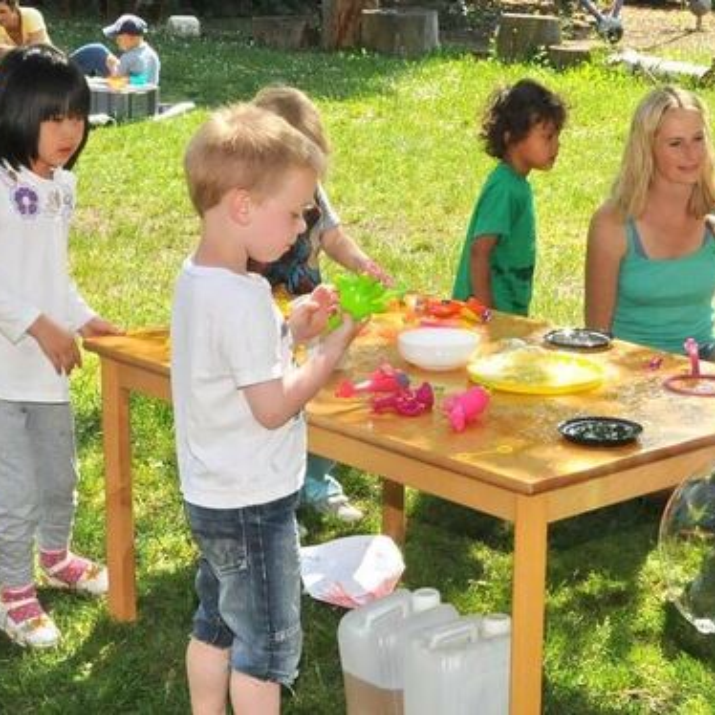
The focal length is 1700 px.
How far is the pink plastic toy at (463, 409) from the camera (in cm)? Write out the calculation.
Edges: (444, 414), (490, 396)
Physical size ≈ 11.7 cm
Size in the image = √((490 - 444)² + (414 - 396)²) = 49 px
Distance from the camera = focal length × physical size / size in the image = 1700 × 11.7 / 49 = 405.9 cm
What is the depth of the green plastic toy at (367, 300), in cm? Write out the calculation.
Edges: (332, 281), (398, 305)
Physical size ≈ 15.2 cm
Size in the image = √((398 - 332)² + (305 - 281)²) = 70 px
Distance from the camera = focal length × physical size / size in the image = 1700 × 15.2 / 70 = 369.1 cm
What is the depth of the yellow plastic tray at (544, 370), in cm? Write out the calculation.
Edges: (467, 366), (604, 376)
Physical size ≈ 35.7 cm
Size in the image = √((604 - 467)² + (376 - 366)²) = 137 px
Distance from the camera = focal length × physical size / size in the image = 1700 × 35.7 / 137 = 443.0 cm
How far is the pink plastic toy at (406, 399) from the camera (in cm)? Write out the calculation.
Edges: (372, 411), (434, 395)
Physical size ≈ 15.4 cm
Size in the image = √((434 - 372)² + (411 - 395)²) = 64 px
Distance from the camera = focal length × physical size / size in the image = 1700 × 15.4 / 64 = 409.1 cm
